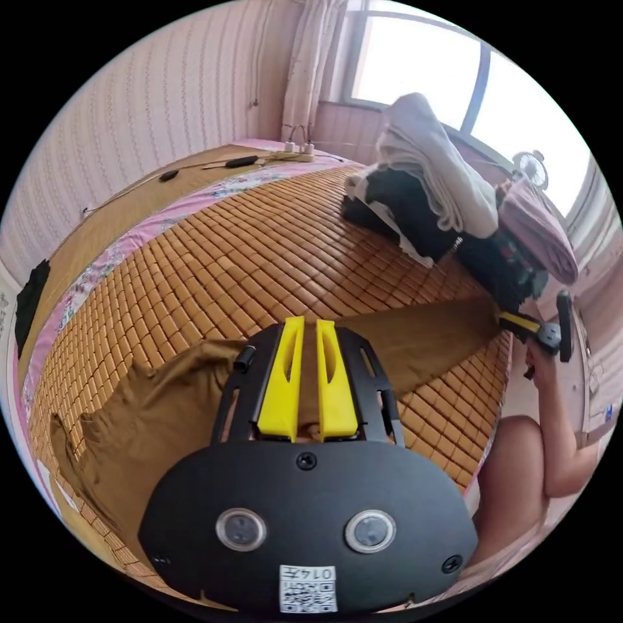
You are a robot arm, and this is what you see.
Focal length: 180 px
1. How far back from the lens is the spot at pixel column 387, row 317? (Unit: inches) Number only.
10.5
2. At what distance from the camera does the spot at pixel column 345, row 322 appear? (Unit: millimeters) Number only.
256
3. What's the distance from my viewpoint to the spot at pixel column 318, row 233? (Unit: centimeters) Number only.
35.8
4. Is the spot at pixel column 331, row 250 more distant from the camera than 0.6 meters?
Nope
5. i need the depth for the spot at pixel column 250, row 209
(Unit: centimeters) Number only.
39.3
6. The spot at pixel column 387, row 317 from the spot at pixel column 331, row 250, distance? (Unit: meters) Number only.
0.166
